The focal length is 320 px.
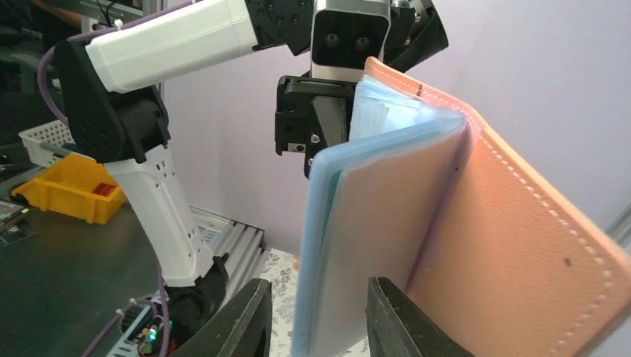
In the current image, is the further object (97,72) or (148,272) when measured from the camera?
(148,272)

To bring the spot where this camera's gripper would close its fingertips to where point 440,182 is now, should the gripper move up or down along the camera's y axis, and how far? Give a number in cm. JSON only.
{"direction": "up", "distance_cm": 3.3}

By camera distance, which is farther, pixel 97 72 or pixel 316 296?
pixel 97 72

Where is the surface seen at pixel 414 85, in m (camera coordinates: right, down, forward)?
(0.041, -0.040, 0.133)

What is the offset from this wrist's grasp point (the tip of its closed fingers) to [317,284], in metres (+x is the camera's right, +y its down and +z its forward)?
(-0.002, -0.001, 0.007)

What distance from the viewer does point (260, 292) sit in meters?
0.083

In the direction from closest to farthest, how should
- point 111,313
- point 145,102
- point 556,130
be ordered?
1. point 145,102
2. point 111,313
3. point 556,130

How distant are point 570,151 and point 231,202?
2.407 ft

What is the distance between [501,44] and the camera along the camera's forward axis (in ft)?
1.799

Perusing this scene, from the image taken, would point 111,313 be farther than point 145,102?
Yes

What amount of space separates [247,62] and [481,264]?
0.616 m

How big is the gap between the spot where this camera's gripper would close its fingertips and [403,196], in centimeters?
4.3

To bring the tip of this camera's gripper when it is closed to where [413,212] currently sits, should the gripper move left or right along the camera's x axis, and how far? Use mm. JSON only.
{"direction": "right", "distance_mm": 35}

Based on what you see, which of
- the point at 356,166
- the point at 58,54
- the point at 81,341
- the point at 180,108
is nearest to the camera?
the point at 356,166

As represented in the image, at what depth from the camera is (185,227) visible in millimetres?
431

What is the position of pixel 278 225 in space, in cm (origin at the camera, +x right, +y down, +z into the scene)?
(-9.6, 11.1, 80.2)

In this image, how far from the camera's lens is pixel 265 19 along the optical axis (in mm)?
273

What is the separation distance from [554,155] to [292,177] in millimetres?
535

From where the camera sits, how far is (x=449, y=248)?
0.410 ft

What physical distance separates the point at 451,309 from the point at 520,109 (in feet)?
1.952

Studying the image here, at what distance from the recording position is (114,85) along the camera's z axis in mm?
330

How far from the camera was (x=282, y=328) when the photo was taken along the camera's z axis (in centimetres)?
59.8

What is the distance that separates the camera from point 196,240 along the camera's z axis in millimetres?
449

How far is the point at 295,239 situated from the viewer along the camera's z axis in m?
0.813

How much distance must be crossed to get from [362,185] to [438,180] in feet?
0.136

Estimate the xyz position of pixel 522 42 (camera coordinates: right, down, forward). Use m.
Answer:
(0.353, -0.239, 0.541)

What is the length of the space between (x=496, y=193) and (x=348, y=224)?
48 millimetres
